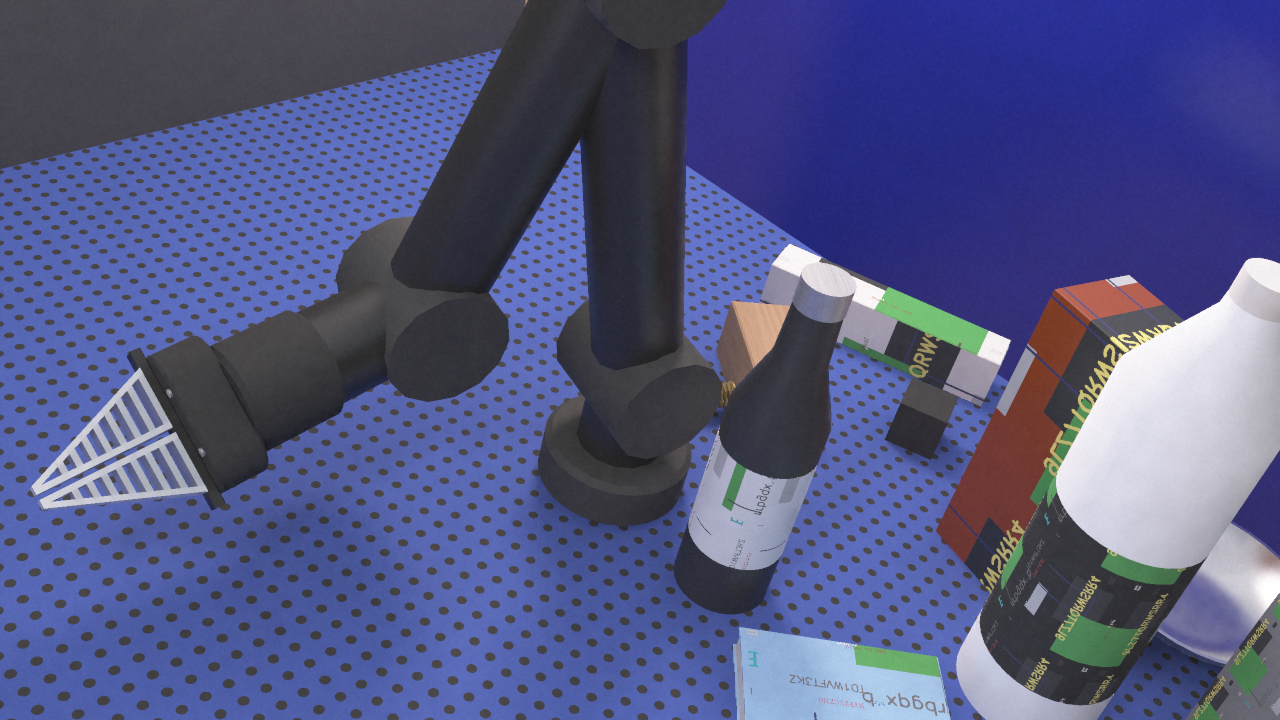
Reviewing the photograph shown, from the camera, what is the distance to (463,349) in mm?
764

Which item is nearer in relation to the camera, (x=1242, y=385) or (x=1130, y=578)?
(x=1242, y=385)

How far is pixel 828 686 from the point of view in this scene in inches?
30.61

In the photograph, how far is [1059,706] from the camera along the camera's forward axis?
77.6cm

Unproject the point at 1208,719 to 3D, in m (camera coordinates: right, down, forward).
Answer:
(0.330, 0.209, 0.791)

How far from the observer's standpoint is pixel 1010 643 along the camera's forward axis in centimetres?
77.5

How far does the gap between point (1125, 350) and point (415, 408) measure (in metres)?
0.449

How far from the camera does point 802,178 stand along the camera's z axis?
1.561 m

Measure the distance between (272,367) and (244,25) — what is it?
506 millimetres

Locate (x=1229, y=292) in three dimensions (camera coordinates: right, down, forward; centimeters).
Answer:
(28.4, -3.3, 65.5)

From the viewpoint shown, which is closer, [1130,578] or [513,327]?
[1130,578]

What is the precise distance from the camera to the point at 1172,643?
2.799 feet

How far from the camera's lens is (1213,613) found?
0.915m

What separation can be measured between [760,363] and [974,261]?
75.6 centimetres

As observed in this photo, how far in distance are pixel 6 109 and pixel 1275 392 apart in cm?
86.5

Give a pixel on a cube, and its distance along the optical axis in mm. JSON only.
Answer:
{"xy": [921, 418], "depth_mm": 971}

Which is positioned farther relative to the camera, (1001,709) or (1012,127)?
(1012,127)

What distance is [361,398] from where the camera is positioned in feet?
2.977
